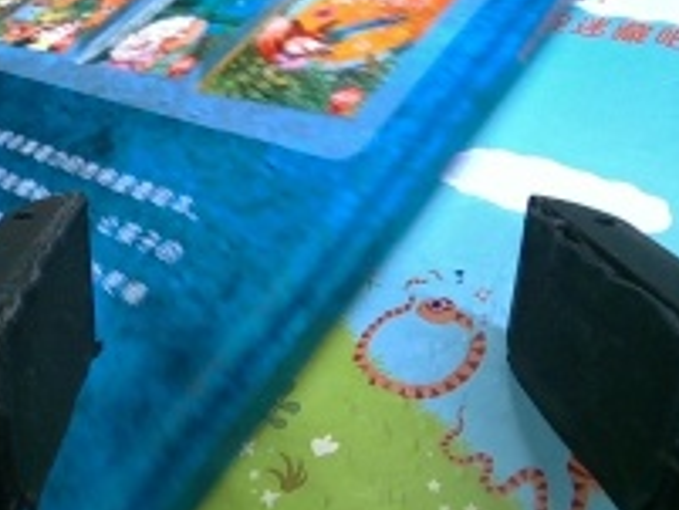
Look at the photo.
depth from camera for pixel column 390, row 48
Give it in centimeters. 16.4 cm
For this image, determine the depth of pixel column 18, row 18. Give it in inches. 8.3 in
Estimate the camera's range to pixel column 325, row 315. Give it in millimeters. 120 mm
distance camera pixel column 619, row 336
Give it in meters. 0.078 m
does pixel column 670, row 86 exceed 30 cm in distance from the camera no
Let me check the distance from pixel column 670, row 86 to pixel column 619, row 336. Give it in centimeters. 8.1 cm
